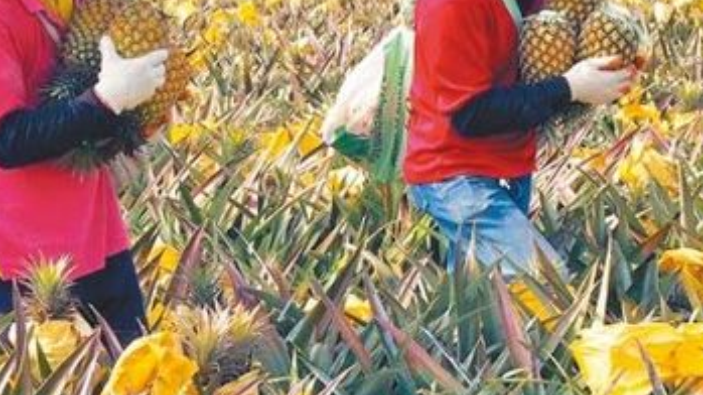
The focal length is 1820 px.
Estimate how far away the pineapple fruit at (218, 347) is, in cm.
268.8
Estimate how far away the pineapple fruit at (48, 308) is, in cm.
283.2
